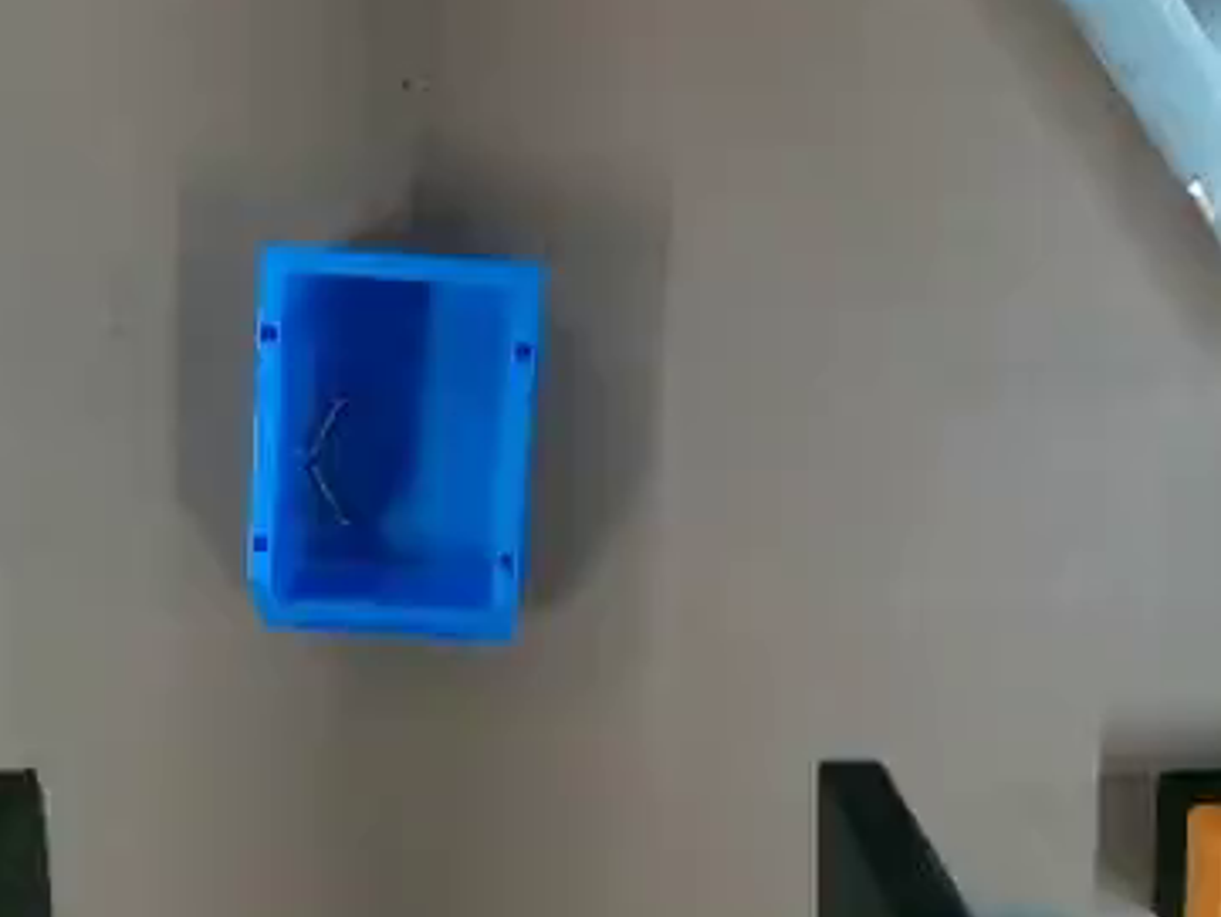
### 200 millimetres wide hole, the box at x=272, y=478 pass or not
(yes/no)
Yes

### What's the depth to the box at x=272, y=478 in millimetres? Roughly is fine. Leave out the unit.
536

